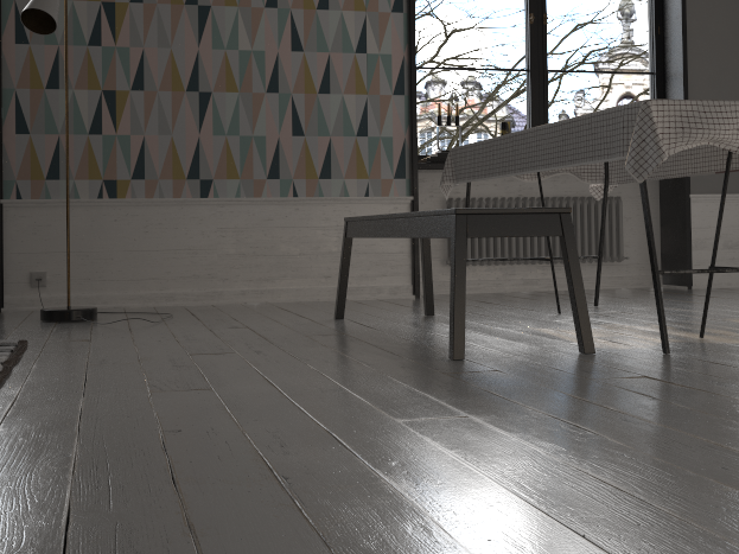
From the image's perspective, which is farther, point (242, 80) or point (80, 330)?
point (242, 80)

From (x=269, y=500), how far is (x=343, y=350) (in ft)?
6.33

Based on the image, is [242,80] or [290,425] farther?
[242,80]

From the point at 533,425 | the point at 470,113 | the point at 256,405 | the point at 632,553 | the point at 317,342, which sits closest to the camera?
the point at 632,553

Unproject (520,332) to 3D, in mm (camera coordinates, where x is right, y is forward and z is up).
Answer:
(567, 3974, -208)

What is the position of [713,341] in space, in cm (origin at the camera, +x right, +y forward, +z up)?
(117, 357, -22)

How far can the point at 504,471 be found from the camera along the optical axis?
67.2 inches

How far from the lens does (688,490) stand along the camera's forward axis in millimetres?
1560

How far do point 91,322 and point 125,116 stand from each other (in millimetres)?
1507

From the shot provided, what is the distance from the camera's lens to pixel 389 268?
20.1 ft

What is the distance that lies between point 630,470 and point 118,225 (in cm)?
447

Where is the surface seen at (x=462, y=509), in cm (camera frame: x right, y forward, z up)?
(13, 148, -32)

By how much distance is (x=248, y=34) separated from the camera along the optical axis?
588 cm

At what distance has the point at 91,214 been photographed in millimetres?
5711

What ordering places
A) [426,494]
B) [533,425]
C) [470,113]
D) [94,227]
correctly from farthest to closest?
[470,113], [94,227], [533,425], [426,494]

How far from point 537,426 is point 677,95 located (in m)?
5.01

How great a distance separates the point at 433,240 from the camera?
6.50 metres

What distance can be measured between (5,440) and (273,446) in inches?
20.5

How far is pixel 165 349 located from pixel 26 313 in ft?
6.90

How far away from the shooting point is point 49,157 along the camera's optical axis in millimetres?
5650

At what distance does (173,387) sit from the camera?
8.89 ft

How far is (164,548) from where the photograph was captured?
1327 millimetres

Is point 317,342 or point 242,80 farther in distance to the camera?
point 242,80
